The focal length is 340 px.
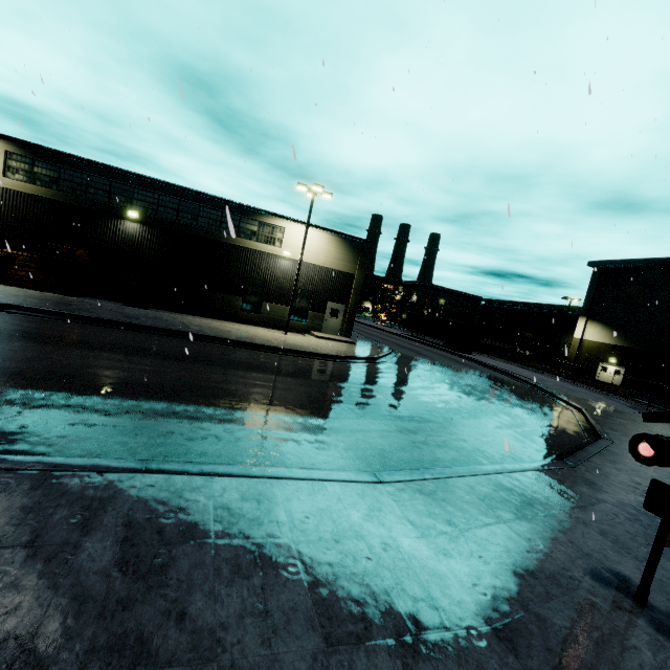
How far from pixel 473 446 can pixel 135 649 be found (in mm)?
8860

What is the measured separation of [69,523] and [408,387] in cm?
1343

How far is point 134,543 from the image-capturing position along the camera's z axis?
3.41 metres

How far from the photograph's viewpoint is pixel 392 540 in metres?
4.36

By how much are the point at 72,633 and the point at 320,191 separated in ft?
74.4

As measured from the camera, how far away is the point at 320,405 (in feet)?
32.9

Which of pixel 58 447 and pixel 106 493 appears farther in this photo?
pixel 58 447

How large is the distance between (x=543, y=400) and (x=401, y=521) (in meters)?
19.1

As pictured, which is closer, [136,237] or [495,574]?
[495,574]

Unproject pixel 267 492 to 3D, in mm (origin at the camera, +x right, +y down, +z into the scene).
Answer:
(-961, 2241, 4766)

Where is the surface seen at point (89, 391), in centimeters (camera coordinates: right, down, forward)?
(-544, 124, 743)

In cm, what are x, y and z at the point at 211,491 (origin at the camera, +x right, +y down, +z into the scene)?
(-166, 211, 451)

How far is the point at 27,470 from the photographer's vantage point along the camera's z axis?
13.5ft

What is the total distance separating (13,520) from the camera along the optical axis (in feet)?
11.1

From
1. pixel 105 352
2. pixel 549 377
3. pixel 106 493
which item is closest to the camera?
pixel 106 493

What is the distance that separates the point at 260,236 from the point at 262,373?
14.5m

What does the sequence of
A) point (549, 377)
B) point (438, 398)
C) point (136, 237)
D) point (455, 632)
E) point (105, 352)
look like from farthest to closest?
1. point (549, 377)
2. point (136, 237)
3. point (438, 398)
4. point (105, 352)
5. point (455, 632)

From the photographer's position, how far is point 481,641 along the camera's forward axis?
3217 mm

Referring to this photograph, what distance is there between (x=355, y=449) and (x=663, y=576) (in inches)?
203

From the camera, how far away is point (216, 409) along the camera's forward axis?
7.94 metres

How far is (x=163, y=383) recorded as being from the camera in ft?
29.1

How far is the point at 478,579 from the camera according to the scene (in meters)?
4.02
